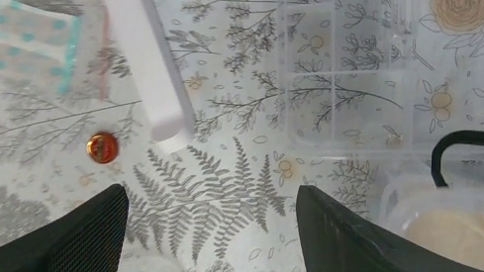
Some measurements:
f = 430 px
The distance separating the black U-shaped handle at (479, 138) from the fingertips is 6.4 in.
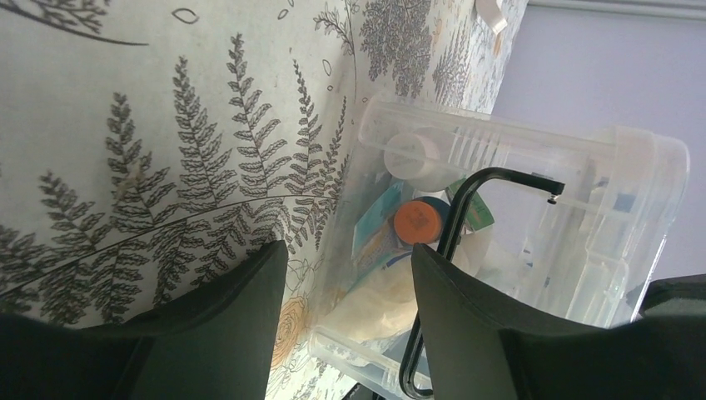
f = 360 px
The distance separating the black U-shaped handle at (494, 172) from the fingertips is 2.5 in.
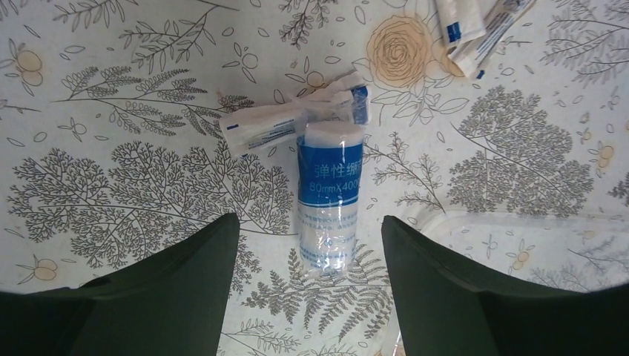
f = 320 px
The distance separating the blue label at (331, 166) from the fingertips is 1.2 in.
